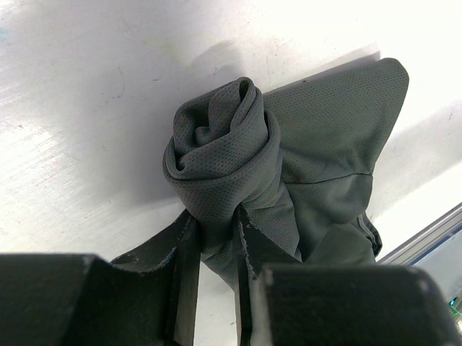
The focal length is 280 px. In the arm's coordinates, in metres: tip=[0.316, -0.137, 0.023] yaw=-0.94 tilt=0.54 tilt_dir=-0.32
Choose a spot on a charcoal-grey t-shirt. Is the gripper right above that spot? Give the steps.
Charcoal-grey t-shirt: at (224, 158)
Going straight down, the gripper lands at: (207, 191)
Error right in the picture ≈ -0.003 m
Error up in the picture ≈ 0.038 m
Picture right, in the arm's axes = (cos(yaw), sin(yaw)) = (cos(-0.94), sin(-0.94)) = (0.590, -0.808)
Picture up, in the arm's axes = (-sin(yaw), cos(yaw)) = (0.808, 0.590)
Move = error right · picture right + error up · picture up = -0.003 · (0.590, -0.808) + 0.038 · (0.808, 0.590) = (0.029, 0.025) m
New position = tip + move = (0.316, -0.137) + (0.029, 0.025) = (0.345, -0.112) m
Distance to move = √(0.029² + 0.025²) = 0.038 m
Lined up (within 0.02 m)? 0.038 ≥ 0.02, so no
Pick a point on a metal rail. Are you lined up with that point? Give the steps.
Metal rail: at (426, 238)
Going straight down, the gripper lands at: (207, 191)
Error right in the picture ≈ 0.316 m
Error up in the picture ≈ -0.185 m
Picture right, in the arm's axes = (cos(yaw), sin(yaw)) = (cos(-0.94), sin(-0.94)) = (0.590, -0.808)
Picture up, in the arm's axes = (-sin(yaw), cos(yaw)) = (0.808, 0.590)
Move = error right · picture right + error up · picture up = 0.316 · (0.590, -0.808) + (-0.185) · (0.808, 0.590) = (0.037, -0.364) m
New position = tip + move = (0.316, -0.137) + (0.037, -0.364) = (0.353, -0.501) m
Distance to move = √(0.037² + (-0.364)²) = 0.366 m
Lined up (within 0.02 m)? 0.366 ≥ 0.02, so no
